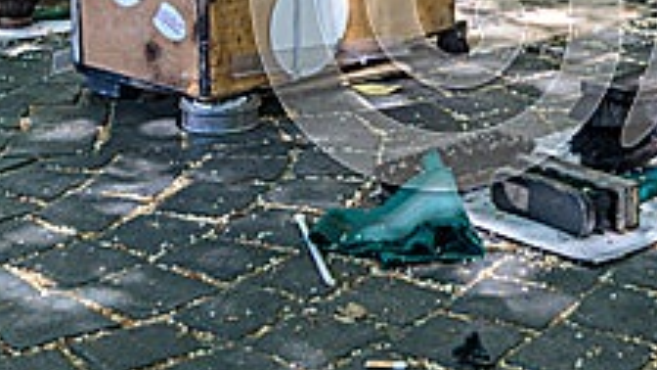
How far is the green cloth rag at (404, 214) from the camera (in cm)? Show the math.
Endpoints: (310, 231), (477, 231)
Real size ≈ 27.6 cm
Size in the image = 477 - 310 = 167 px
Focal length ≈ 1940 px
Distance = focal length * real size / size in the image = 1940 * 27.6 / 167 = 320.6 cm
